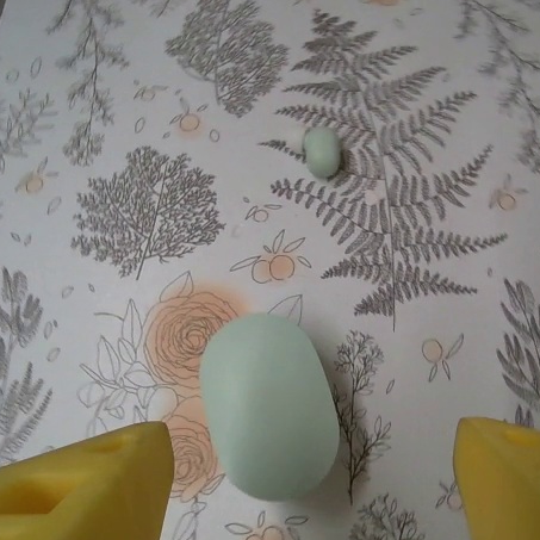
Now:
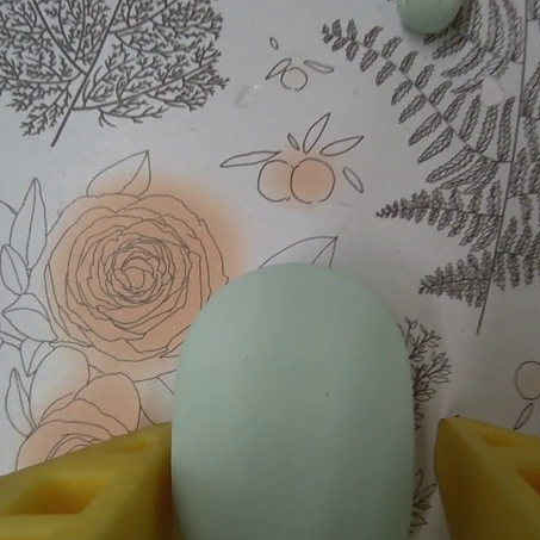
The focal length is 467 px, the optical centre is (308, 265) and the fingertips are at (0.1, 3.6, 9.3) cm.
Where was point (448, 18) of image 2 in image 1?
[335, 165]
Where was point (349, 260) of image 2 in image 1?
[311, 305]
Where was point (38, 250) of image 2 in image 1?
[138, 337]
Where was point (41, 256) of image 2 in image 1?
[140, 340]
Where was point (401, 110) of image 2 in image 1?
[322, 218]
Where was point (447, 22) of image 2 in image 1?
[336, 167]
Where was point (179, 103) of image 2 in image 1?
[201, 242]
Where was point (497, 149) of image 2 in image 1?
[381, 227]
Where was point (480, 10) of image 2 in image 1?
[354, 156]
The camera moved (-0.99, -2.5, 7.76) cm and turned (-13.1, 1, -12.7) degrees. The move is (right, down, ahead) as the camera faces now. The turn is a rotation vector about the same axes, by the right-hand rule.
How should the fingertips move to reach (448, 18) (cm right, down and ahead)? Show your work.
Same point in image 1: (335, 165)
Lens distortion: small
Without the rotation = (335, 165) rotated by (13.1, -1, 12.7) degrees = (364, 55)
Parallax in x = 364 - 448 = -84 px
Pixels from centre = 364 - 308 = 56 px
Depth = (focal length · move right - pixels from centre · move ahead) / parallax = (467 · (-0.99) - 56 · 7.76) / (-84) = (-462.33 - 434.56) / (-84) = -896.89 / (-84) = 10.7 cm
Right of the camera = (x - centre x) · depth / focal length = (448 - 308) · 10.7 / 467 = 3.2 cm
Down from the camera = (y - centre y) · depth / focal length = (18 - 265) · 10.7 / 467 = -5.7 cm
Offset = (right, down, depth) - fingertips = (3.2, -5.7, 10.7) - (0.1, 3.6, 9.3) = (3.1, -9.3, 1.4) cm
Between the fingers? no
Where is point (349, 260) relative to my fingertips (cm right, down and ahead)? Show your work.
Same point in image 1: (311, 305)
Lens distortion: small
Without the rotation = (311, 305) rotated by (13.1, -1, 12.7) degrees = (306, 197)
Parallax in y = 197 - 260 = -63 px
Pixels from centre = 197 - 265 = -68 px
Depth = (focal length · move down - pixels from centre · move ahead) / parallax = (467 · (-2.5) - (-68) · 7.76) / (-63) = (-1167.5 - (-527.68)) / (-63) = -639.82 / (-63) = 10.2 cm
Right of the camera = (x - centre x) · depth / focal length = (349 - 308) · 10.2 / 467 = 0.9 cm
Down from the camera = (y - centre y) · depth / focal length = (260 - 265) · 10.2 / 467 = -0.1 cm
Offset = (right, down, depth) - fingertips = (0.9, -0.1, 10.2) - (0.1, 3.6, 9.3) = (0.8, -3.7, 0.9) cm
Between the fingers? no
